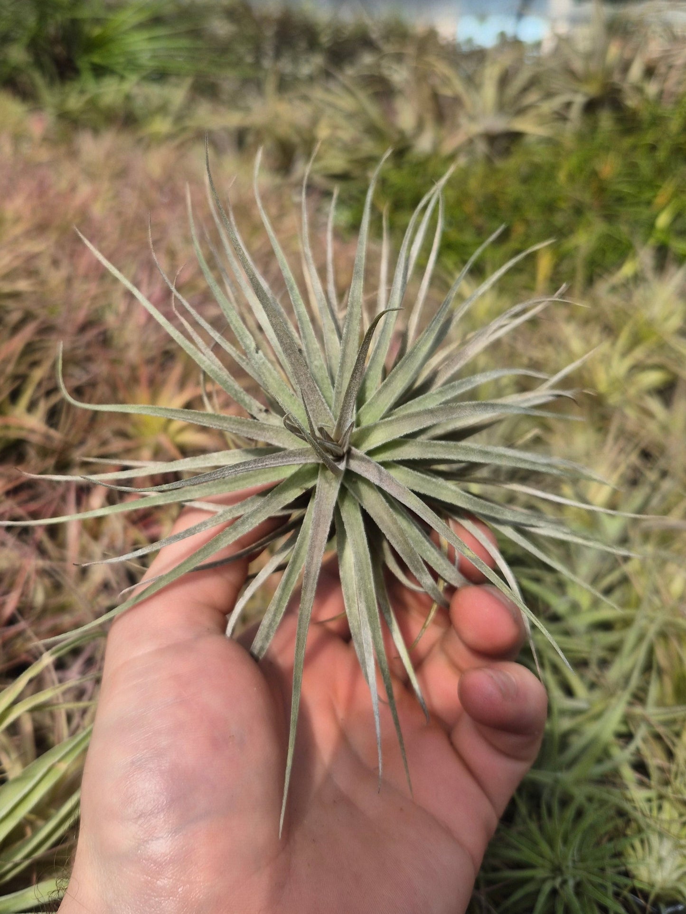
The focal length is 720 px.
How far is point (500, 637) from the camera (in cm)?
16.1
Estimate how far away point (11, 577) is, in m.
0.203
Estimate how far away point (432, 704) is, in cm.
18.3
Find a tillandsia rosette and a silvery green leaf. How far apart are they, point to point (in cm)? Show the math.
Tillandsia rosette: pixel (349, 437), depth ~ 15.0 cm
Silvery green leaf: pixel (306, 601), depth ~ 14.1 cm
Difference in the image plane ~ 3.4 cm
Depth difference = 15.0 - 14.1 = 0.9 cm
Straight-line distance = sqrt(difference in the image plane**2 + depth difference**2) = sqrt(3.4**2 + 0.9**2) = 3.5 cm
